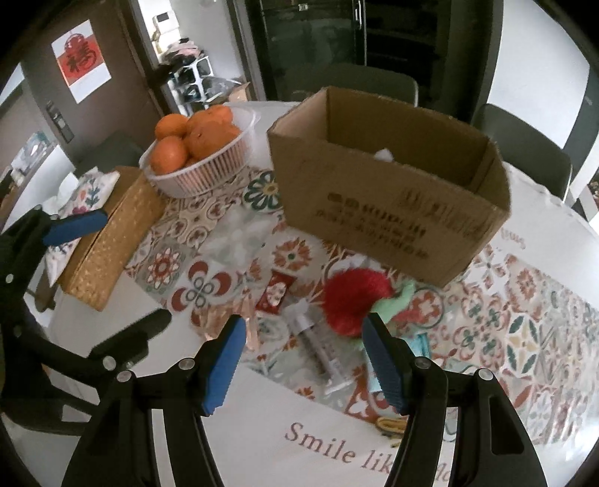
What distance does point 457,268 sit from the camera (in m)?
0.204

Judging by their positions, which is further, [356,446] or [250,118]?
[250,118]

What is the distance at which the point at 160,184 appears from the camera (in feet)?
1.127

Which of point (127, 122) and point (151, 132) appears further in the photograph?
point (151, 132)

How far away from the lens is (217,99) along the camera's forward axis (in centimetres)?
129.9

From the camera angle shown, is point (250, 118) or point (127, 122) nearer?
point (250, 118)

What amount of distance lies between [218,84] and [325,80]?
1.281 metres

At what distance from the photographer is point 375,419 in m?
0.196

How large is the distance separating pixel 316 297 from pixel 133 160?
831 mm

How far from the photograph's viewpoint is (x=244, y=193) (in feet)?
1.227

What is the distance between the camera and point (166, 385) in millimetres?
62

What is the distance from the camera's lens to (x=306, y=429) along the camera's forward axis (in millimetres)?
199

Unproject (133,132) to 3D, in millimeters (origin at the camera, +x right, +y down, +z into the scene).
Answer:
(-1367, -1012, 1282)

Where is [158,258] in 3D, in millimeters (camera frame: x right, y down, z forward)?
(-242, 0, 331)

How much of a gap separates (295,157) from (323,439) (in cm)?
29.1

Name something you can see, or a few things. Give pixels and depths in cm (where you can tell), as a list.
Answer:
- green stem (394,303): 20.1 cm
- woven box (109,240): 28.4 cm
- syringe (326,352): 22.8 cm
- clear bag (250,323)
- red packet (275,292): 26.2 cm
- cardboard box (389,210): 19.8 cm

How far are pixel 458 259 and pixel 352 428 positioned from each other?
0.682 feet

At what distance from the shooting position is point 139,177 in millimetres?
307
